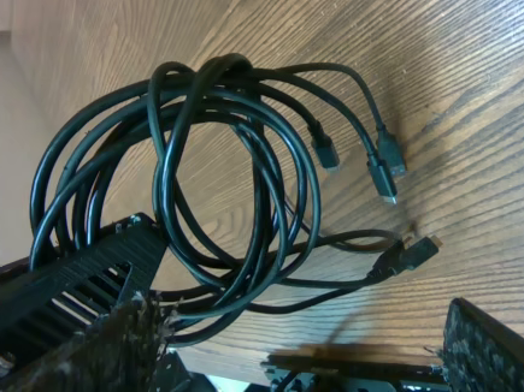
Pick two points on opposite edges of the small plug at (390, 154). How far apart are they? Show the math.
Real size ≈ 3.6 cm
Edge pixels: (381, 129), (398, 175)
Size in pixels = √((398 − 381)² + (175 − 129)²) = 49 px
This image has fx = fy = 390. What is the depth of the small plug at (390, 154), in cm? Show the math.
Depth = focal length × real size / size in pixels = 390 × 3.6 / 49 = 28.7 cm
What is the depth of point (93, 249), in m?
0.14
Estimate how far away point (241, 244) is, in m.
0.49
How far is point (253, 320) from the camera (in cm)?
54.8
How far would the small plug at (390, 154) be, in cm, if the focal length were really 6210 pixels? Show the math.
Depth = focal length × real size / size in pixels = 6210 × 3.6 / 49 = 456.2 cm
